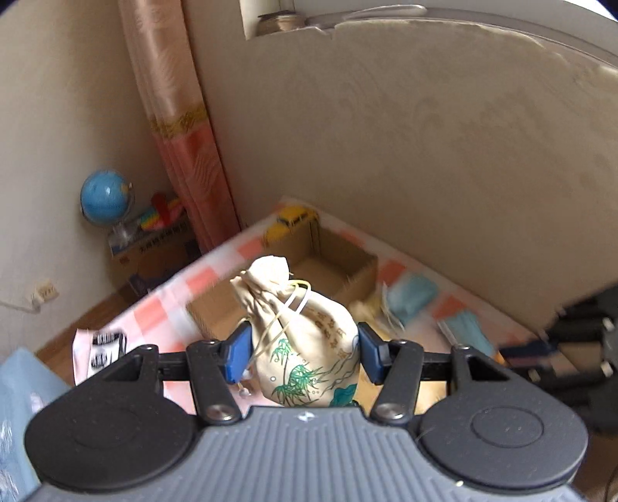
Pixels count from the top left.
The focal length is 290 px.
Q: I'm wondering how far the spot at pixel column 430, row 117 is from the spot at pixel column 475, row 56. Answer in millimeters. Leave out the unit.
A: 109
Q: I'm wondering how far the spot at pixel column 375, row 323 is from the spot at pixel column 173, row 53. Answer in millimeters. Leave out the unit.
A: 818
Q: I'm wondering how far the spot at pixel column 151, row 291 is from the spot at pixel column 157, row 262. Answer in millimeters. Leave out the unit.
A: 144
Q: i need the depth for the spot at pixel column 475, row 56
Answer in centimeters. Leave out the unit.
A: 21.4
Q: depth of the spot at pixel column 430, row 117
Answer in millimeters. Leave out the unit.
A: 310
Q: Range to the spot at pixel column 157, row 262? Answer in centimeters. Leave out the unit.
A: 102.3
